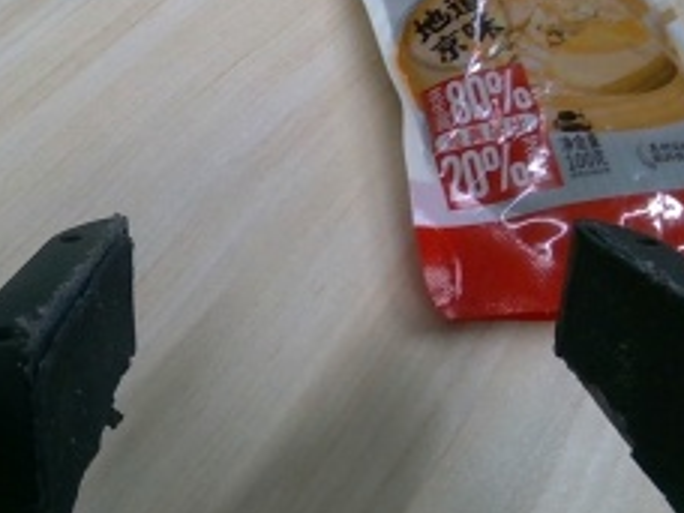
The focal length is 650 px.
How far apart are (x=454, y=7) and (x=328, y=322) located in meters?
0.078

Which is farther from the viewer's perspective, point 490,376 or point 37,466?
point 490,376

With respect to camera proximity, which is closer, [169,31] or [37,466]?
[37,466]

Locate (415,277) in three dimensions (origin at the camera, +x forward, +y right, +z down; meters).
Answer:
(0.137, 0.015, 0.004)

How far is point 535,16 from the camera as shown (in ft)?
0.485

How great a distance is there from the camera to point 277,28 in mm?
157

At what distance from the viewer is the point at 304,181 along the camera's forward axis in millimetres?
141

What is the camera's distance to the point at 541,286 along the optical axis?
0.427ft

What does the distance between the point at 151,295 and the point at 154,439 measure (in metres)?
0.027

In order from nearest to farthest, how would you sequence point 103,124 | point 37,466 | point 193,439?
point 37,466, point 193,439, point 103,124

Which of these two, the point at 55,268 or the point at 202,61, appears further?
the point at 202,61

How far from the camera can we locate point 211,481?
114mm

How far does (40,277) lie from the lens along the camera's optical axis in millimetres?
73

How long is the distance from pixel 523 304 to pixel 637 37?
0.242ft

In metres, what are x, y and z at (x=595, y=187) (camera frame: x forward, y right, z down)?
(0.134, 0.050, -0.014)

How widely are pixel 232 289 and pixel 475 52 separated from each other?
0.074 metres

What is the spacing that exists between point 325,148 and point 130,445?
0.243ft

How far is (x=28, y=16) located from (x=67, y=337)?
4.28 inches

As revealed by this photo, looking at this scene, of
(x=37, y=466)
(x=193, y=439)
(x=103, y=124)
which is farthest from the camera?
(x=103, y=124)

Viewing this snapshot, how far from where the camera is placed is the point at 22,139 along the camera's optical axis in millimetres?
132

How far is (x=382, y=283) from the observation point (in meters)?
0.136

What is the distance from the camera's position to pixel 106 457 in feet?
0.366

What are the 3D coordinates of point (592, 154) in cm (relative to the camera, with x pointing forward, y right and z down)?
(13.6, 5.1, -2.1)
